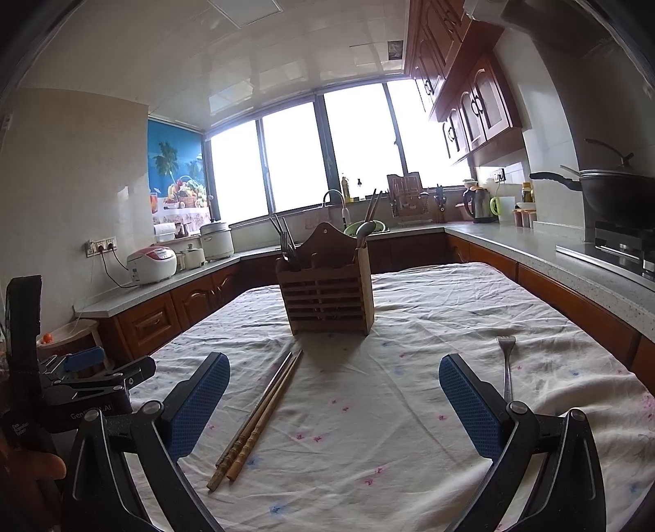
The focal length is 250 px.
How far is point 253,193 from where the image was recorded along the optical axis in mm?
2411

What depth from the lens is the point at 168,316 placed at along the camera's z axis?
1.080 m

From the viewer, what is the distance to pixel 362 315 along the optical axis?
15.56 inches

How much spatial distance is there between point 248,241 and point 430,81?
2.139 m

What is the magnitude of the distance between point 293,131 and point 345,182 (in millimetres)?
835

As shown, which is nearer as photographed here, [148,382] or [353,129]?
[148,382]

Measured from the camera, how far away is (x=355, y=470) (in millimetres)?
159

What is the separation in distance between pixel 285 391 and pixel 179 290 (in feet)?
3.853

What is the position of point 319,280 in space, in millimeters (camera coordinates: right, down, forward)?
(-22, 0, 404)

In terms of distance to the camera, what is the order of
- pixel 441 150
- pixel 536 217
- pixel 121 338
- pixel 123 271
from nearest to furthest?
pixel 121 338 < pixel 536 217 < pixel 123 271 < pixel 441 150

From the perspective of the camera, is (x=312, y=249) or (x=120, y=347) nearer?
(x=312, y=249)

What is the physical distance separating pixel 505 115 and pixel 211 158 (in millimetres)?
2752

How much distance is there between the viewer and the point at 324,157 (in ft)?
7.122

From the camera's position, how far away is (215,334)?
49.5 cm

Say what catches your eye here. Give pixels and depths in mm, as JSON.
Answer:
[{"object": "chopsticks", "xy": [258, 413], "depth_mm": 242}, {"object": "fork", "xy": [507, 364], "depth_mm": 235}, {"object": "wooden utensil holder", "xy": [327, 292], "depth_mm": 405}]

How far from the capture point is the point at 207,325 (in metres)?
0.553

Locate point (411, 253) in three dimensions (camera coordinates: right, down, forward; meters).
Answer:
(0.487, -0.172, 1.505)

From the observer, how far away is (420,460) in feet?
0.505
